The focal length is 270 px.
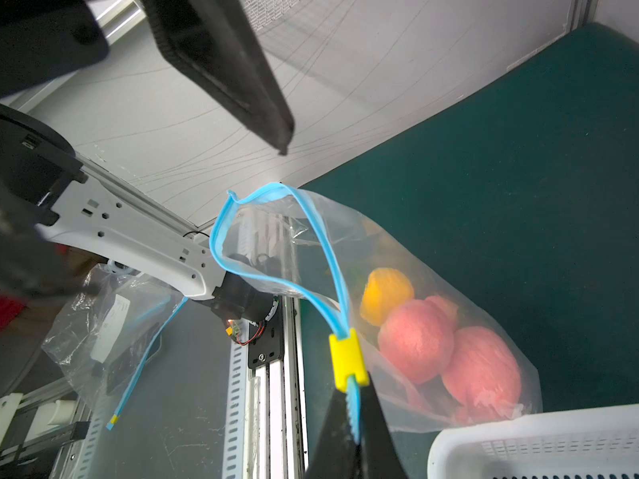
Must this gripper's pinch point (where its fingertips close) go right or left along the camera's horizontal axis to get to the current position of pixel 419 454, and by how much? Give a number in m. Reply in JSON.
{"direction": "right", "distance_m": 0.113}

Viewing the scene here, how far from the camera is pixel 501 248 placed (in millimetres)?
382

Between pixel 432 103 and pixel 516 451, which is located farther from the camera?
pixel 432 103

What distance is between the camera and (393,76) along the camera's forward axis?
20.73 inches

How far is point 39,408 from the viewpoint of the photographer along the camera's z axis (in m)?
0.771

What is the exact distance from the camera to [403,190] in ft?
1.726

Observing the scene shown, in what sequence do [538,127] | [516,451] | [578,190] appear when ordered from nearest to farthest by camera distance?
[516,451] < [578,190] < [538,127]

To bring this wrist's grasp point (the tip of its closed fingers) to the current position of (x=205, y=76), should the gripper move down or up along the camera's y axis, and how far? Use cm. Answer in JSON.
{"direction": "up", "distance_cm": 10.2}

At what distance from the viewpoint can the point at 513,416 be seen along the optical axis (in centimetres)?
21.6

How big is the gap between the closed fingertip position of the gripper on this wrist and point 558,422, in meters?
0.232

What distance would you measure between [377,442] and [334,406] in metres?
0.016

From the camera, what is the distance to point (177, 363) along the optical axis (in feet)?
1.972

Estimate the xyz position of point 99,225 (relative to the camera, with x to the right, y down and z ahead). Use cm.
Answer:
(-22.0, -1.4, 29.5)

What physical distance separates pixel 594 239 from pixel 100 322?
1.090 m

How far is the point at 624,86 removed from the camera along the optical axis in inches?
15.72

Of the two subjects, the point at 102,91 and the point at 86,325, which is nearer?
the point at 102,91

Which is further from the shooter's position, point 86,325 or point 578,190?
point 86,325

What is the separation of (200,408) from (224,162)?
484 millimetres

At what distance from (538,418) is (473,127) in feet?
1.594

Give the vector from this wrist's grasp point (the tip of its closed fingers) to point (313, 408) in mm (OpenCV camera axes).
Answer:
(-17, 189, 318)

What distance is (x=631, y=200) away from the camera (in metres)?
0.325

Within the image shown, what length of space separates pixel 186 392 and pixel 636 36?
1047 millimetres

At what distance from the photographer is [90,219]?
0.952 ft

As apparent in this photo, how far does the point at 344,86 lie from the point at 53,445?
0.971 meters

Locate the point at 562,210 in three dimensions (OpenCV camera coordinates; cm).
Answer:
(36.1, -3.9, 36.3)

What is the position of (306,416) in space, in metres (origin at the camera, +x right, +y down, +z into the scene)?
(-0.018, 0.249, 0.414)

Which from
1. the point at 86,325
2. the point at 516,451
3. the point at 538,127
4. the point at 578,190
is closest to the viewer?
the point at 516,451
